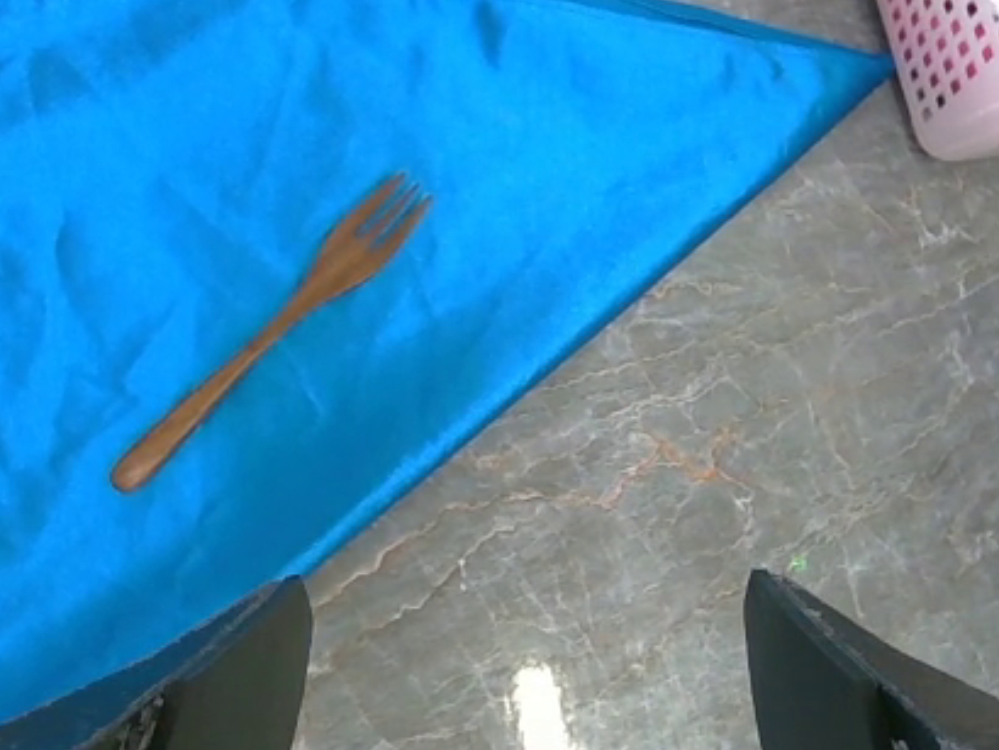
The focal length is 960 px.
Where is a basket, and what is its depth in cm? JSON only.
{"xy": [985, 88], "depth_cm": 40.4}
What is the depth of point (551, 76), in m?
0.41
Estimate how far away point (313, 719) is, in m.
0.35
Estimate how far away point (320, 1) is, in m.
0.39
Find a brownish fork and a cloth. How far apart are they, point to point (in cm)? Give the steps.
Brownish fork: at (361, 244), depth: about 37.8 cm
Cloth: at (59, 130), depth: about 35.0 cm
Offset across the image: about 11.3 cm
Depth offset = 37.8 - 35.0 = 2.8 cm
Distance = sqrt(offset across the image^2 + depth offset^2) = sqrt(11.3^2 + 2.8^2) = 11.6 cm
